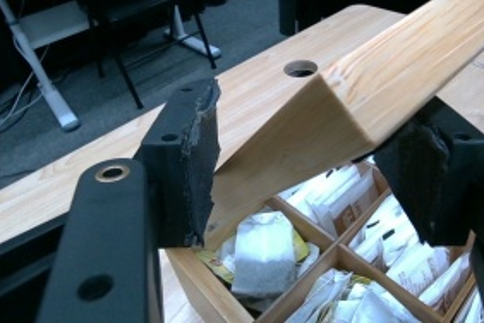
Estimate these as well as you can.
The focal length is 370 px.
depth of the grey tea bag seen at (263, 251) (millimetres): 242
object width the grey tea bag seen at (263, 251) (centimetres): 3.7
